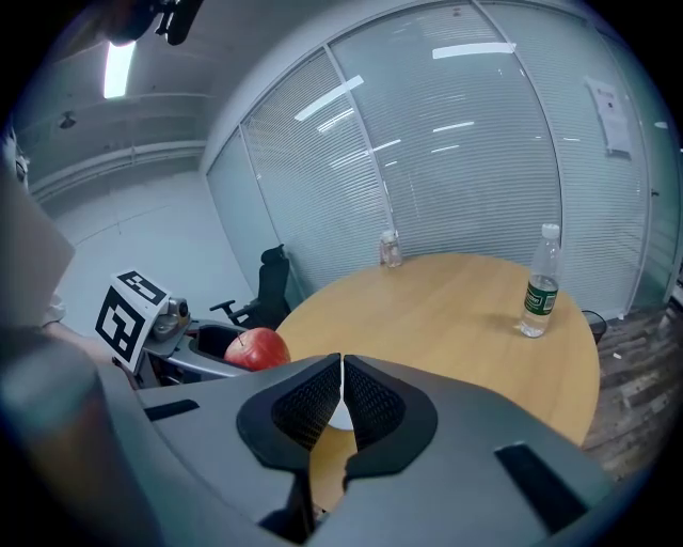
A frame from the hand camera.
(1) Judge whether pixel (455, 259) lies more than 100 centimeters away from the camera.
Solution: no
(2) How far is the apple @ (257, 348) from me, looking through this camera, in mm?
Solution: 150 millimeters
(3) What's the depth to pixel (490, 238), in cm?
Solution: 70.3 centimeters
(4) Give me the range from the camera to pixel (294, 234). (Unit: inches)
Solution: 53.7 inches
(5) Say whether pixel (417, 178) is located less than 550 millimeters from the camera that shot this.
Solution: no
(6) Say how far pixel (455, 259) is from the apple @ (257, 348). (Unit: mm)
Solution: 802 millimeters
